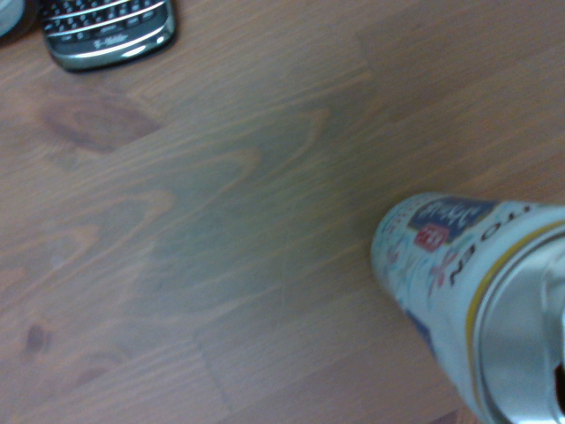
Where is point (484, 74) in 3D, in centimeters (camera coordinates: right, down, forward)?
(9.4, -6.2, 25.3)

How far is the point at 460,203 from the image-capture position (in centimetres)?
19.3

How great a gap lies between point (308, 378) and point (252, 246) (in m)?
0.069

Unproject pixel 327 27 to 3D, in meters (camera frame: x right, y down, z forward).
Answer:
(0.020, -0.084, 0.251)

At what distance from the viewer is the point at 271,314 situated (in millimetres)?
257

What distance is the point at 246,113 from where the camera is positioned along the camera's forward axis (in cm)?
25.3

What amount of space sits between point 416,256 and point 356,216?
0.228 feet

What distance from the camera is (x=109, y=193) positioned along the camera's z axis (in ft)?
0.832

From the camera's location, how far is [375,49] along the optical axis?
252mm

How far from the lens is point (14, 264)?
10.02 inches

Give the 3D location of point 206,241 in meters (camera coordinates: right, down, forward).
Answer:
(-0.037, 0.016, 0.255)

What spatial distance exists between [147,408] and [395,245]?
0.142 meters

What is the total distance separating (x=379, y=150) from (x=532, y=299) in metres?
0.138

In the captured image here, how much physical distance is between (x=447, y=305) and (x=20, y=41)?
0.724 feet

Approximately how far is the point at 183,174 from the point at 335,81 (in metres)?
0.084

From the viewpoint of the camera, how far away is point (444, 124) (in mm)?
254

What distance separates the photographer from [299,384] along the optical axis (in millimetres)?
258

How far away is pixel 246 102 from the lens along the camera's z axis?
0.253 m
